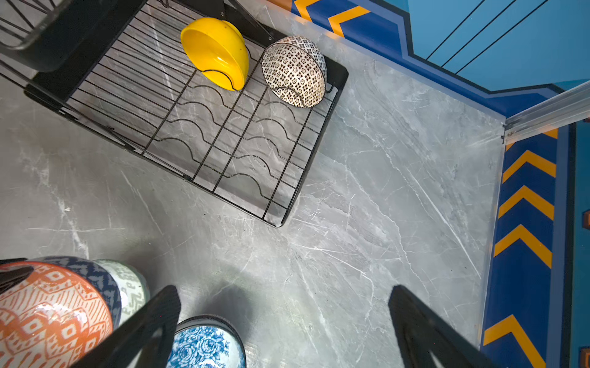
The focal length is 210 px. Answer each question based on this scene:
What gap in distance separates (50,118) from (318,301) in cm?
53.7

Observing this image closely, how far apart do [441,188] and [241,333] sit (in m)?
0.441

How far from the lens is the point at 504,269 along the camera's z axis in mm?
418

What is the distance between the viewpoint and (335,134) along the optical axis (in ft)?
1.340

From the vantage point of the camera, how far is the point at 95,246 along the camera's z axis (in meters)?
0.321

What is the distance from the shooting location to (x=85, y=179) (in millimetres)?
338

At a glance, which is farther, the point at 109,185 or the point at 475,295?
the point at 475,295

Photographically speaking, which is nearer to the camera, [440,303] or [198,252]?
[198,252]

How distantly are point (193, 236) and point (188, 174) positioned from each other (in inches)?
3.87

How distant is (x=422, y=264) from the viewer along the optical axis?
14.84 inches

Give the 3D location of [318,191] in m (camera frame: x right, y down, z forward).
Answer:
(0.056, 0.023, 0.380)

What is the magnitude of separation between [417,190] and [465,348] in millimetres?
399

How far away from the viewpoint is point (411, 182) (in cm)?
40.8

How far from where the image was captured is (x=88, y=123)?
352 millimetres

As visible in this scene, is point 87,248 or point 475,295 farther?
point 475,295

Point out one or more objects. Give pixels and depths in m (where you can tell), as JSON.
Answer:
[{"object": "dark-and-white fine-patterned bowl", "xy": [293, 70], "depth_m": 0.309}, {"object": "black wire dish rack", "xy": [301, 142]}, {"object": "plain yellow bowl", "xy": [217, 51]}]

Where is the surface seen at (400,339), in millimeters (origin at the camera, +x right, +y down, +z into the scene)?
(49, 65, 89)

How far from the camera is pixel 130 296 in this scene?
25.0 centimetres
